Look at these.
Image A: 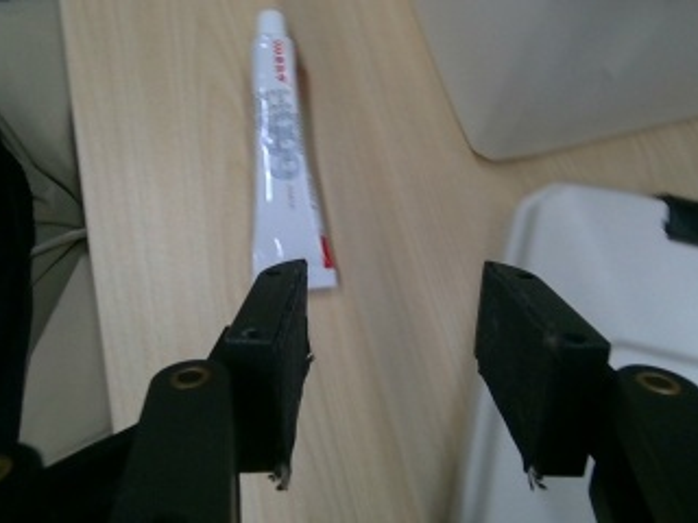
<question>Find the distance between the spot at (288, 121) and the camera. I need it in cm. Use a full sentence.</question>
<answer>Seen from the camera, the spot at (288, 121) lies at a depth of 20.6 centimetres.</answer>
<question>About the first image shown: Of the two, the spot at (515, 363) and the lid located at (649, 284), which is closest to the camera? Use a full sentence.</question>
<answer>Of the spot at (515, 363) and the lid located at (649, 284), nearest the camera position is the spot at (515, 363).</answer>
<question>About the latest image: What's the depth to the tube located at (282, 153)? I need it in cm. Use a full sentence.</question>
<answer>The tube located at (282, 153) is at a depth of 20.2 centimetres.</answer>
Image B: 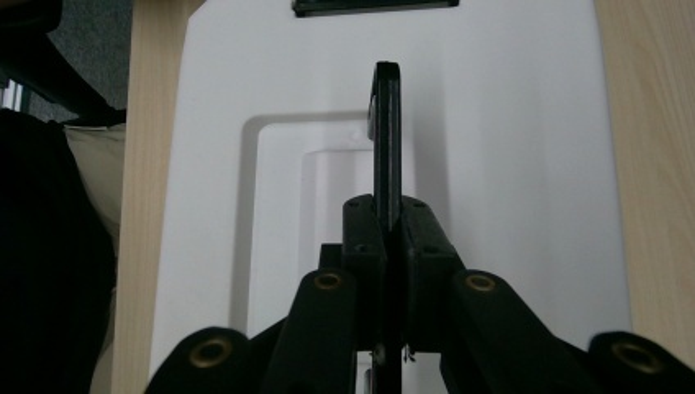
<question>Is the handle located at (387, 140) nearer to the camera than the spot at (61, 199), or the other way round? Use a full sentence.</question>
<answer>Comparing how far the spot at (61, 199) and the handle located at (387, 140) are from the camera, the nearer is the handle located at (387, 140).</answer>
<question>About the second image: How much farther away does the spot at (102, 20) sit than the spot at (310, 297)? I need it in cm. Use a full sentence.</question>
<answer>The distance from the camera to the spot at (102, 20) exceeds that to the spot at (310, 297) by 105.7 centimetres.</answer>
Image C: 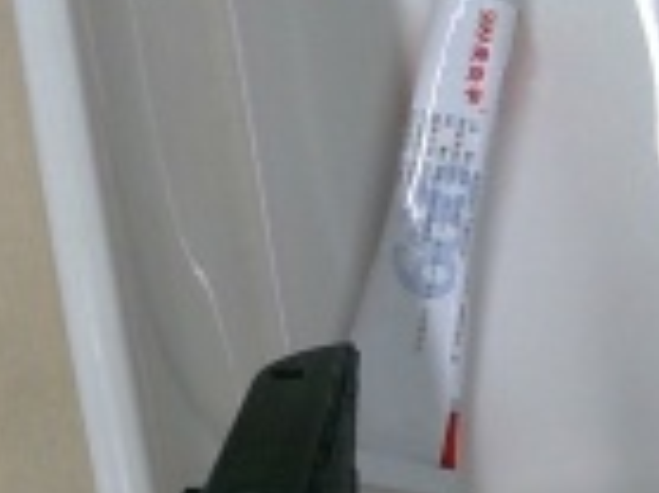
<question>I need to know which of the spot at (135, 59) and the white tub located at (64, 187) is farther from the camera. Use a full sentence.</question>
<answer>Comparing the white tub located at (64, 187) and the spot at (135, 59), the more distant object is the spot at (135, 59).</answer>
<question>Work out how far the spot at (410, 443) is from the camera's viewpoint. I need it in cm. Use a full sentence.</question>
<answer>Measured from the camera, the spot at (410, 443) is 24.8 centimetres away.</answer>
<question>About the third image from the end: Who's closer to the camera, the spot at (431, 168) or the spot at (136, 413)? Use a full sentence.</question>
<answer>Of the spot at (431, 168) and the spot at (136, 413), the one in front from the camera's view is the spot at (136, 413).</answer>
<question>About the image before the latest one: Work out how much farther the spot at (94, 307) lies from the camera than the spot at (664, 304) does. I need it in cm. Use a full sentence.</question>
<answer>The additional distance from the camera to the spot at (94, 307), beyond the spot at (664, 304), is 10.3 centimetres.</answer>
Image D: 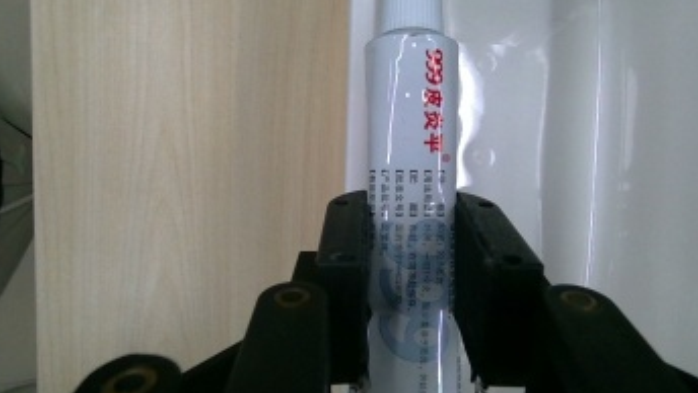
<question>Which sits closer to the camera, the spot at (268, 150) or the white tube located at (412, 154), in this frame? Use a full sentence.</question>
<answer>Comparing how far the spot at (268, 150) and the white tube located at (412, 154) are from the camera, the nearer is the white tube located at (412, 154).</answer>
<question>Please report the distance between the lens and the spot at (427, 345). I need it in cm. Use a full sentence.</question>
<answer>From the lens, the spot at (427, 345) is about 9.4 centimetres away.</answer>
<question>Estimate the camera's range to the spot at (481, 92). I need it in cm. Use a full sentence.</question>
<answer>Seen from the camera, the spot at (481, 92) lies at a depth of 27.0 centimetres.</answer>
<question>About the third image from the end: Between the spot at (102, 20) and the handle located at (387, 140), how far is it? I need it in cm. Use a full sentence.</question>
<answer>A straight line from the handle located at (387, 140) to the spot at (102, 20) would be 140.1 centimetres long.</answer>
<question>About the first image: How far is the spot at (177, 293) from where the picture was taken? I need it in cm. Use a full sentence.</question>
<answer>The distance between the lens and the spot at (177, 293) is 20.0 centimetres.</answer>
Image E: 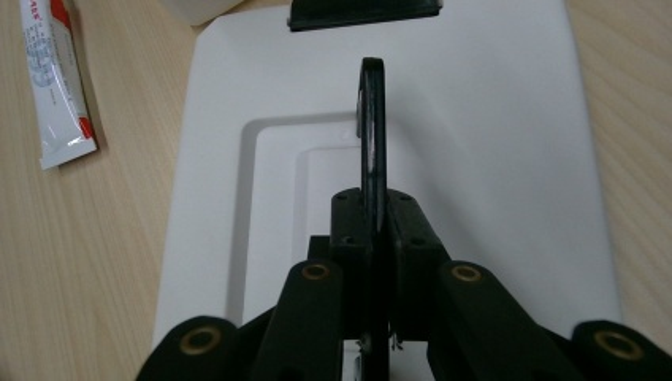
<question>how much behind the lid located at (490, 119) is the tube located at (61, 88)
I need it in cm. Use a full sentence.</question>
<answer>Depth-wise, the tube located at (61, 88) exceeds the lid located at (490, 119) by 6.0 centimetres.</answer>
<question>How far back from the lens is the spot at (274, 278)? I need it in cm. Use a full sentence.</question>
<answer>Measured from the camera, the spot at (274, 278) is 14.1 centimetres away.</answer>
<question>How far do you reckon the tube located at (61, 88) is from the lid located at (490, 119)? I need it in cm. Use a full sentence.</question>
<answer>Measured in 3D, the distance from the tube located at (61, 88) to the lid located at (490, 119) is 23.2 centimetres.</answer>
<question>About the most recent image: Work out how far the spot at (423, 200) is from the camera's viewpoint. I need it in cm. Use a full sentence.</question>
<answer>The spot at (423, 200) is at a depth of 13.7 centimetres.</answer>
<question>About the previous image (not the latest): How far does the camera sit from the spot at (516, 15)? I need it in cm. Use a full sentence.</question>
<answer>From the look of it, the spot at (516, 15) is 27.0 centimetres from the camera.</answer>
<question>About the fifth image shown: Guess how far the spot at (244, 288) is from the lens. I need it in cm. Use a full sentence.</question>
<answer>The photo places the spot at (244, 288) at a depth of 14.5 centimetres.</answer>
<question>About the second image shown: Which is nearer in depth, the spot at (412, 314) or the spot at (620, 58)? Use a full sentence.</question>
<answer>Comparing the spot at (412, 314) and the spot at (620, 58), the smaller distance from the camera belongs to the spot at (412, 314).</answer>
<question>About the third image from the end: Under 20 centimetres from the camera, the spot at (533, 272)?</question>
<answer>nope</answer>
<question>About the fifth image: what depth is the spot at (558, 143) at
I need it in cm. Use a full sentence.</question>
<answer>The spot at (558, 143) sits 13.3 centimetres from the camera.</answer>
